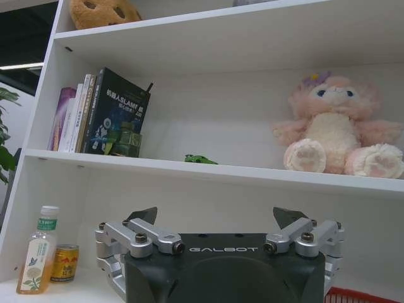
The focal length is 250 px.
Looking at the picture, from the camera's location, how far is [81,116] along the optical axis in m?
0.683

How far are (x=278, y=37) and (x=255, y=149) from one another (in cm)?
28.3

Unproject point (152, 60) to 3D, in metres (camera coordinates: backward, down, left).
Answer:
(-0.748, -0.284, 0.147)

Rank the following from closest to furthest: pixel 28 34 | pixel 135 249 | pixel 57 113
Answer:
pixel 135 249 → pixel 57 113 → pixel 28 34

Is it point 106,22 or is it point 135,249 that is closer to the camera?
point 135,249

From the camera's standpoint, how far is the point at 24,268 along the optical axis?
0.581 m

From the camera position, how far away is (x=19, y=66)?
5332mm

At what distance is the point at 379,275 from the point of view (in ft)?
1.774

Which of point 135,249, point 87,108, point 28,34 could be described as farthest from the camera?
point 28,34

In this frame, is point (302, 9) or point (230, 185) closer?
point (302, 9)

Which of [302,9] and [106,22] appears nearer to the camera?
[302,9]

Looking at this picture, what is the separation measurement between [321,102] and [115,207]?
2.196 ft

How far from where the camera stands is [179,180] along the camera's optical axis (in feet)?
2.433

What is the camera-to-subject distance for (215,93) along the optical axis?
0.756 metres

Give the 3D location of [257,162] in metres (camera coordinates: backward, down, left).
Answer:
(-0.672, 0.022, -0.152)

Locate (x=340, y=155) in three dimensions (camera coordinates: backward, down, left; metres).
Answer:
(-0.475, 0.002, -0.270)

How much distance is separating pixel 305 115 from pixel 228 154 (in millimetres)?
234

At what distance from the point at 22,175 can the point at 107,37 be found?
432 mm

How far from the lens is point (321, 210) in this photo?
602 mm

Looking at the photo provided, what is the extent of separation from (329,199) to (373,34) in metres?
0.377

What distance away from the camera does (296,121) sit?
1.828 feet

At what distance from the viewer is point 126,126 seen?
70.1 centimetres

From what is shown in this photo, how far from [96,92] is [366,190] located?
0.665 m
